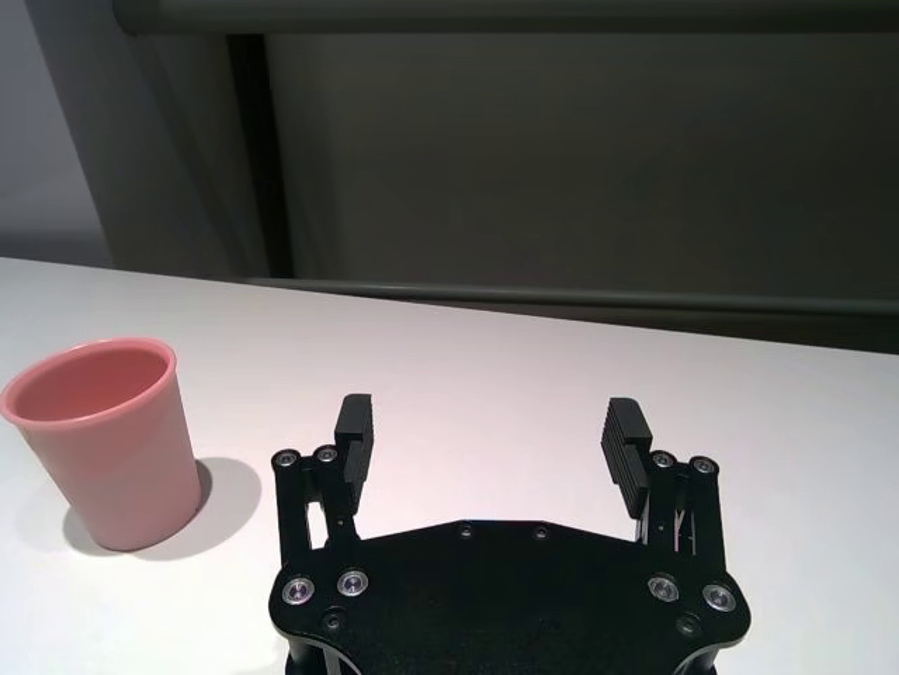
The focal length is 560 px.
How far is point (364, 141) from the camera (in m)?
0.876
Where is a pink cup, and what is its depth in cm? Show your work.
Location: (145, 499)
Opposite edges: (64, 351), (188, 520)
Span in the image = √((188 - 64)² + (520 - 351)²) = 210 px
Real span ≈ 10.0 cm
Distance from the camera = focal length · real span / span in the image = 560 · 10.0 / 210 = 26.7 cm
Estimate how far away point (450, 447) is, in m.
0.328
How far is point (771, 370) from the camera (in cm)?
39.6
